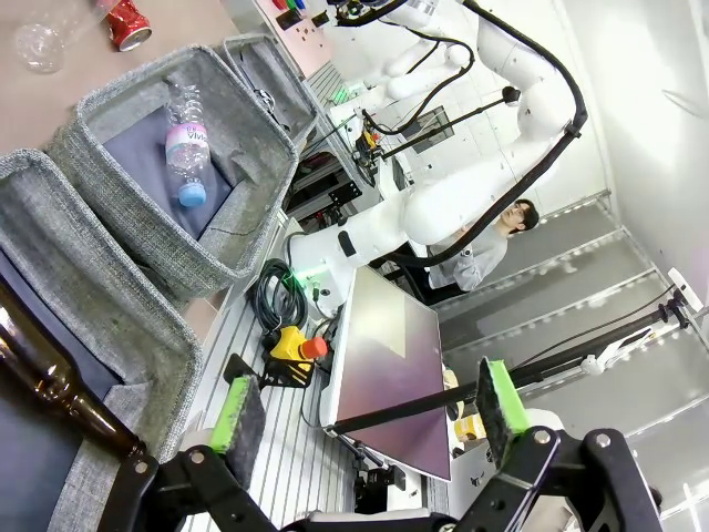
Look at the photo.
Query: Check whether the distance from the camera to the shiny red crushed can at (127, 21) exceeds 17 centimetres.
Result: yep
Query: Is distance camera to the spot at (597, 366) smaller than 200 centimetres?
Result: yep
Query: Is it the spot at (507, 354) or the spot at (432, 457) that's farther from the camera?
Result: the spot at (507, 354)
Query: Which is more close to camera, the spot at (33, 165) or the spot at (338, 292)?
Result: the spot at (33, 165)
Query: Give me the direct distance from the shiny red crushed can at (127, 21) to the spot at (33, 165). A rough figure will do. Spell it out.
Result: thirty-two centimetres
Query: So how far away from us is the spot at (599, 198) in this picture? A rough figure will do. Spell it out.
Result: three hundred fifty-two centimetres
